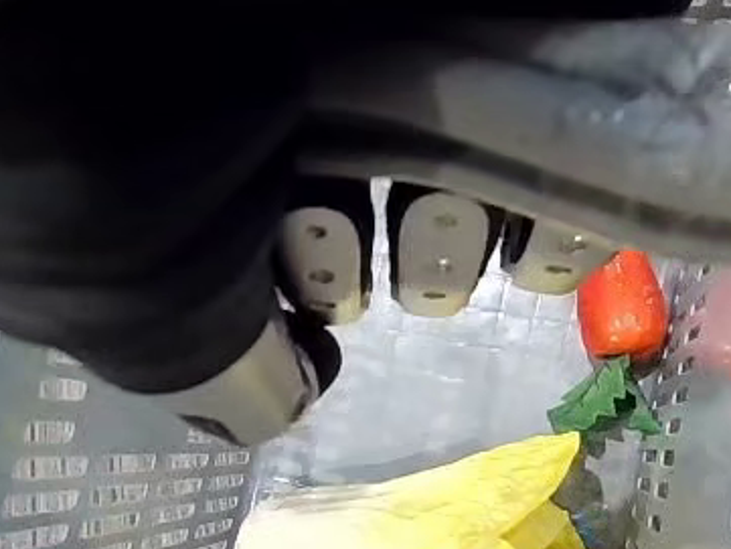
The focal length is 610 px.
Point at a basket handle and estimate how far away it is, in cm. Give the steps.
Pixel: (713, 96)
Edge pixels: (649, 249), (655, 21)
Span in pixels = sqrt((655 - 649)^2 + (249 - 21)^2) = 228 px
Real span ≈ 2.0 cm
Distance from the camera = focal length * real span / span in pixels = 610 * 2.0 / 228 = 5.4 cm
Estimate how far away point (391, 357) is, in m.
0.410
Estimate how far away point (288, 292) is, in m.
0.104
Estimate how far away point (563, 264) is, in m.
0.102
